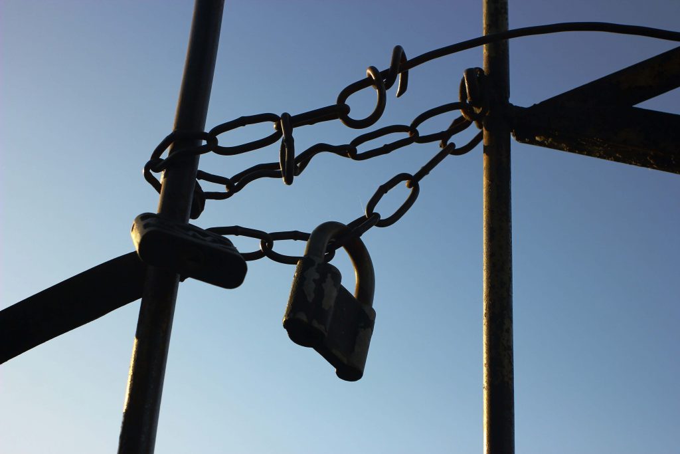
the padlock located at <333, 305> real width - 5cm
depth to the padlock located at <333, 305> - 59cm
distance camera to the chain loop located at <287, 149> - 58cm
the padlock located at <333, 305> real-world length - 9cm
